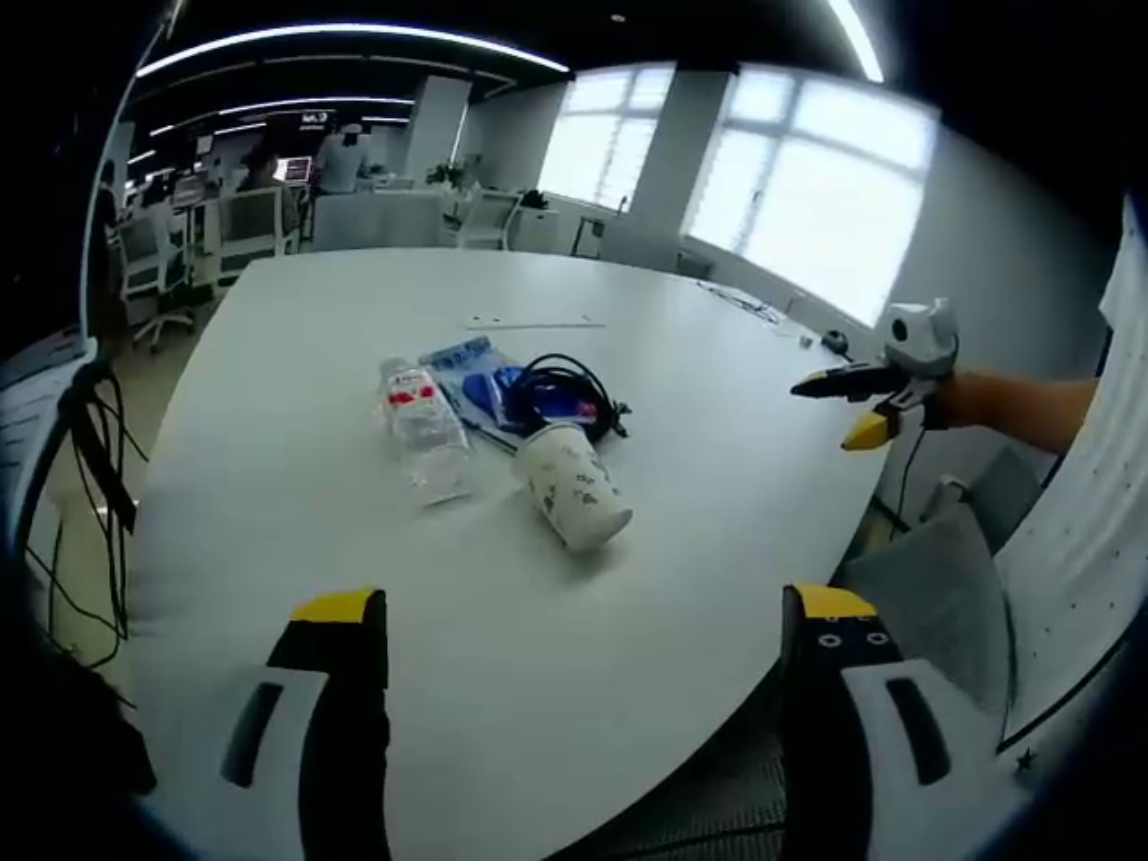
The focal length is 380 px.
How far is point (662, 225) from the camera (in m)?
2.908
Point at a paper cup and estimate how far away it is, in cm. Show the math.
Location: (564, 474)
Opposite edges: (536, 434), (609, 539)
Size in the image = √((609 − 536)² + (539 − 434)²) = 128 px
Physical size ≈ 9.3 cm
Distance = focal length × physical size / size in the image = 380 × 9.3 / 128 = 27.6 cm
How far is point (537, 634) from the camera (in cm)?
21.9
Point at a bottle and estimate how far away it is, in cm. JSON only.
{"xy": [427, 434], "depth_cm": 28.3}
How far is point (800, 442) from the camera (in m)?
0.561
